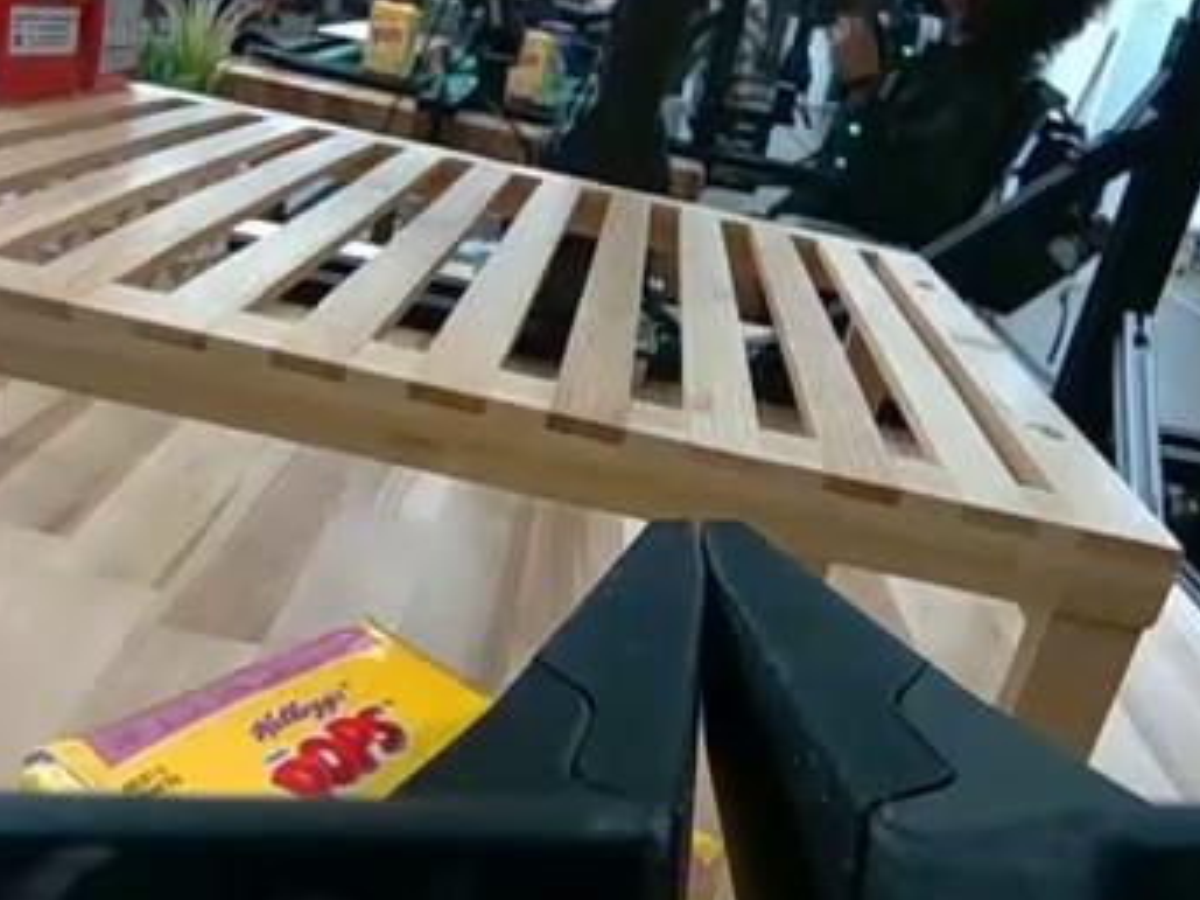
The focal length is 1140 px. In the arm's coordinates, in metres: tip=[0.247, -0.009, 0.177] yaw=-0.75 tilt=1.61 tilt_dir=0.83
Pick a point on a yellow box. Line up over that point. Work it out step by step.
Yellow box: at (323, 758)
Going straight down, the gripper lands: below the image
Offset right in the image ≈ -0.043 m
Offset up in the image ≈ 0.058 m
Image right, in the arm's axes = (cos(yaw), sin(yaw)) = (cos(-0.75), sin(-0.75)) = (0.732, -0.682)
Image up, in the arm's axes = (-sin(yaw), cos(yaw)) = (0.682, 0.732)
Move = offset right * image right + offset up * image up = -0.043 * (0.732, -0.682) + 0.058 * (0.682, 0.732) = (0.008, 0.072) m
Goal = tip + move = (0.247, -0.009) + (0.008, 0.072) = (0.255, 0.063) m
Distance to move = sqrt(0.008^2 + 0.072^2) = 0.072 m
Lined up before the move (within 0.02 m)? 0.072 >= 0.02, so no
